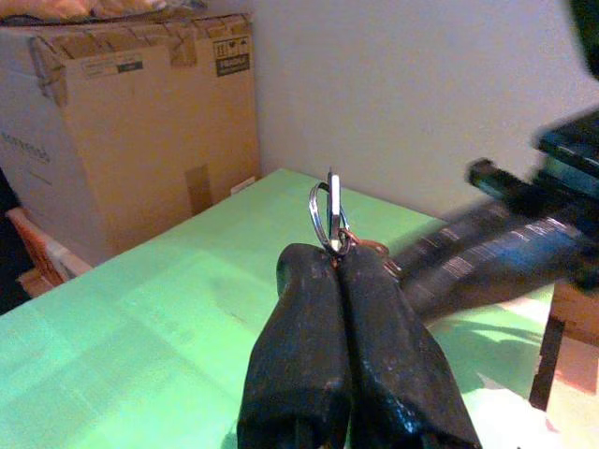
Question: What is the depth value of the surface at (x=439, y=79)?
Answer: 49.3 centimetres.

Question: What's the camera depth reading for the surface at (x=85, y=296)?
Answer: 41.2 centimetres.

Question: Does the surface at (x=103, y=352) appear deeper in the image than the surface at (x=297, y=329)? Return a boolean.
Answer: True

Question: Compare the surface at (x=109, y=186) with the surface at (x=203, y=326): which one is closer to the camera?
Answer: The surface at (x=203, y=326).

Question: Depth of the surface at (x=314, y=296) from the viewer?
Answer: 7.2 centimetres.

